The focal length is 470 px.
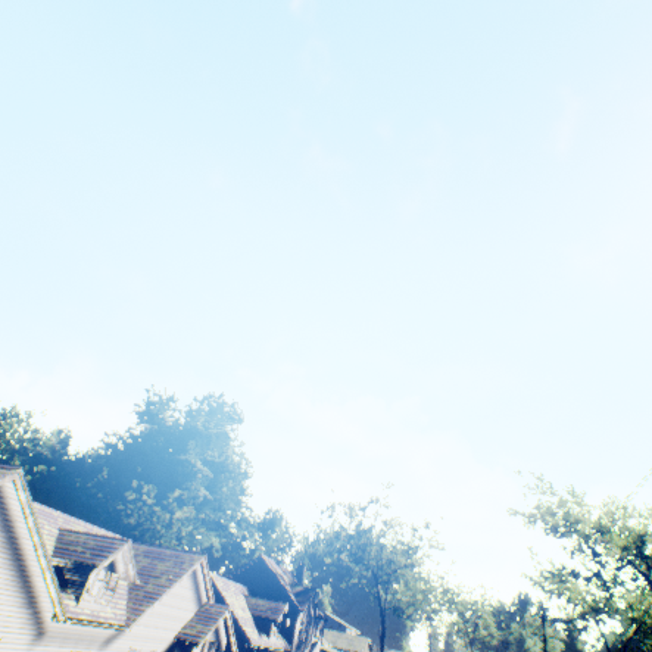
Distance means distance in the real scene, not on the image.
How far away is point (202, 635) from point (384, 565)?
3404 centimetres

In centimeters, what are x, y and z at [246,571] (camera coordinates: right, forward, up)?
(-848, 4777, -2636)

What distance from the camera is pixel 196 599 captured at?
2782 cm

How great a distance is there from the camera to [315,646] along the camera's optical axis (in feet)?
161

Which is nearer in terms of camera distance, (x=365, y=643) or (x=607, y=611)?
(x=607, y=611)

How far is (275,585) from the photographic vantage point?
46298mm

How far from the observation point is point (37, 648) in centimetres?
1738

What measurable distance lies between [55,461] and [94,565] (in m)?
63.7

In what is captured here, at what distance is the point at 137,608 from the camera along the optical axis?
22.8 m

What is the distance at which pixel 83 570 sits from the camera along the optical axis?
20.5 meters

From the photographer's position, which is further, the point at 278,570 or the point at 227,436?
the point at 227,436

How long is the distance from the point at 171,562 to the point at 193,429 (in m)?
48.4

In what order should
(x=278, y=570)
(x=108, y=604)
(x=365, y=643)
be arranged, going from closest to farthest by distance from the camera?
1. (x=108, y=604)
2. (x=278, y=570)
3. (x=365, y=643)

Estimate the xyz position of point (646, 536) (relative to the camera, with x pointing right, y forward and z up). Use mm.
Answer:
(20621, 29845, -13809)

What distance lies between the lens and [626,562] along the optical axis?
31857 mm

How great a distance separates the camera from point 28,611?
674 inches

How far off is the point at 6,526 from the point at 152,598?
34.2 ft

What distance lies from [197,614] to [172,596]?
9.99 feet

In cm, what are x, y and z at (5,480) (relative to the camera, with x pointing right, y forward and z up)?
(-1143, 1612, -562)

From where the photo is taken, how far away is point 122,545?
21.5 meters

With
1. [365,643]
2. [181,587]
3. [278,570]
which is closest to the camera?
[181,587]

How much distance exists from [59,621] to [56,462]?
66434 millimetres

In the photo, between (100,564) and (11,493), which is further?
(100,564)
